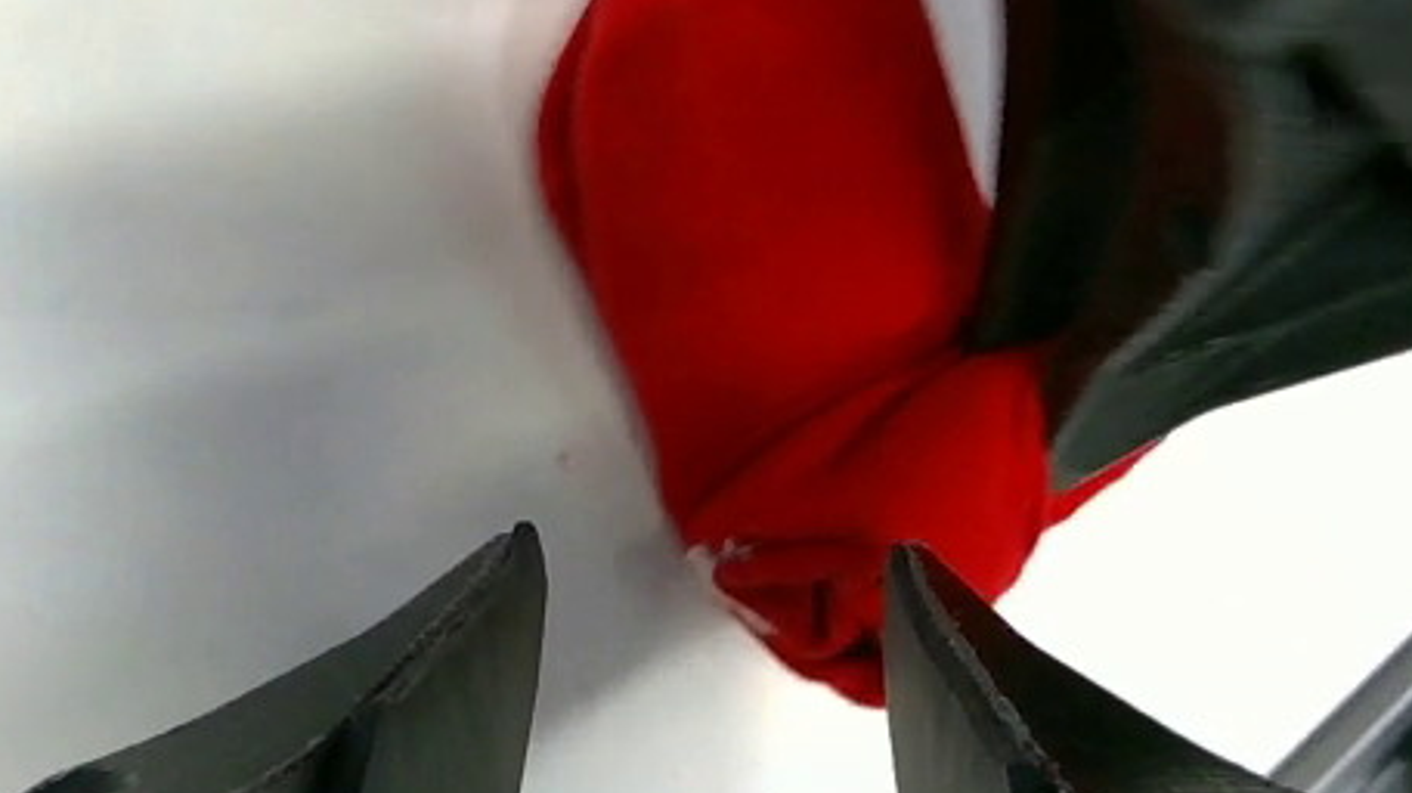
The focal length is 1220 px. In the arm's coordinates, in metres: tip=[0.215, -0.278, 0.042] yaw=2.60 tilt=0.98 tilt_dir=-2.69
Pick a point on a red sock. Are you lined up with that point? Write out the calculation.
Red sock: pixel (763, 264)
Going straight down, the gripper lands at: (567, 523)
Gap right in the image ≈ 0.025 m
Gap up in the image ≈ 0.037 m
Image right, in the arm's axes = (cos(yaw), sin(yaw)) = (cos(2.60), sin(2.60)) = (-0.857, 0.516)
Image up, in the arm's axes = (-sin(yaw), cos(yaw)) = (-0.516, -0.857)
Move = gap right × image right + gap up × image up = 0.025 × (-0.857, 0.516) + 0.037 × (-0.516, -0.857) = (-0.041, -0.019) m
Target = tip + move = (0.215, -0.278) + (-0.041, -0.019) = (0.174, -0.297) m
Distance to move = √((-0.041)² + (-0.019)²) = 0.045 m
Lined up (within 0.02 m)? 0.045 ≥ 0.02, so no
